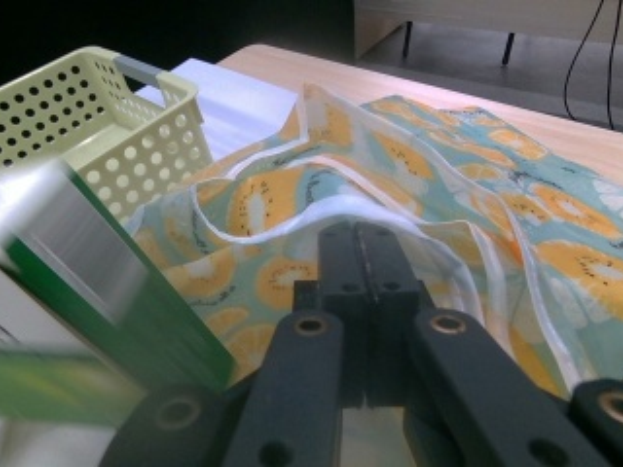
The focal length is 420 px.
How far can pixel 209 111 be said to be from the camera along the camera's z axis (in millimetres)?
455

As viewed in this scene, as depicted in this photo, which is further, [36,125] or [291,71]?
[291,71]

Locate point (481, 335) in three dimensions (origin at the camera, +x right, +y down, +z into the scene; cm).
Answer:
(2.7, 1.6, 6.7)

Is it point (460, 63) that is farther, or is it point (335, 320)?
point (460, 63)

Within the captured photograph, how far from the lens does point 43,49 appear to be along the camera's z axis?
28.22 inches

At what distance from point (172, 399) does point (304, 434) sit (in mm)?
20

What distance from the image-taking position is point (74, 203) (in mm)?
99

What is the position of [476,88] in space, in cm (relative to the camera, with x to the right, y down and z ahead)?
(60.1, -53.0, 153.4)

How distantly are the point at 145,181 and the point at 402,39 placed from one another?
186.4 centimetres

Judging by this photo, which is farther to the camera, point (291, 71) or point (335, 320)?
point (291, 71)

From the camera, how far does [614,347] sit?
0.16 metres

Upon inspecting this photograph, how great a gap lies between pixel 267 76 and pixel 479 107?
26.6 centimetres

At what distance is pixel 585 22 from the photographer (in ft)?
3.81

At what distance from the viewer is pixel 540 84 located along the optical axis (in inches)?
57.94

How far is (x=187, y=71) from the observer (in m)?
0.53

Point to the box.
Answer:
(37, 292)

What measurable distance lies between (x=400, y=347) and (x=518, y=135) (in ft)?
1.01

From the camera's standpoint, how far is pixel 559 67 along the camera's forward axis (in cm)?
151.5
